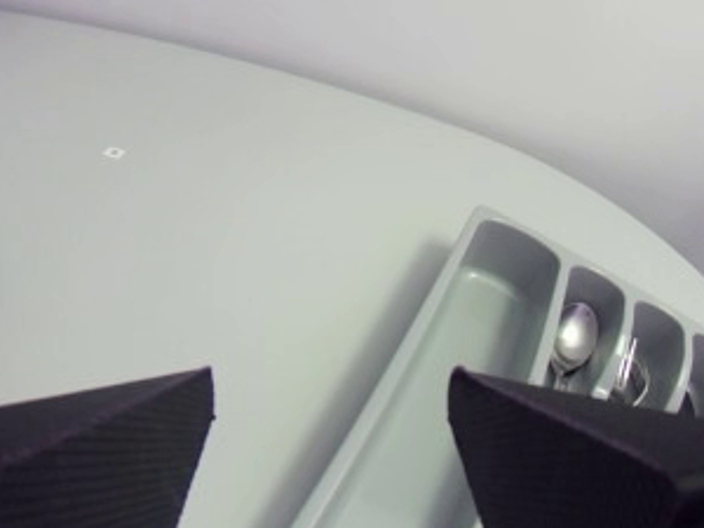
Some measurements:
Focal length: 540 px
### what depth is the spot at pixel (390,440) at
12.8 inches

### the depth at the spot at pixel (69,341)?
12.4 inches

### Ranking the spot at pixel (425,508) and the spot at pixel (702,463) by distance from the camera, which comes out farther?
the spot at pixel (425,508)

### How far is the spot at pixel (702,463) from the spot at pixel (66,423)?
3.1 inches

